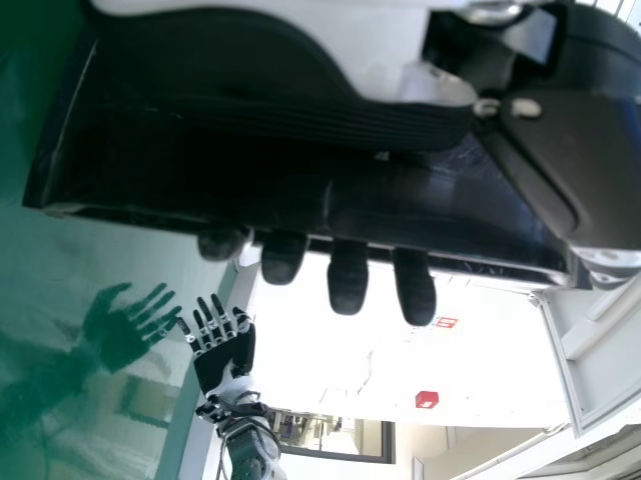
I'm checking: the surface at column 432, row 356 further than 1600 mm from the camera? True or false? False.
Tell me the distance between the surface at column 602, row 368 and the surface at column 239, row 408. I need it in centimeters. 79.6 cm.
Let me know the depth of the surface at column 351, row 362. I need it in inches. 50.6 in.
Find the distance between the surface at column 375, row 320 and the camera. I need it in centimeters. 116.6 cm.
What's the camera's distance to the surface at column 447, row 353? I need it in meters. 1.248 m.
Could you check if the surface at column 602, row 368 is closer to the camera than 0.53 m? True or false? False.
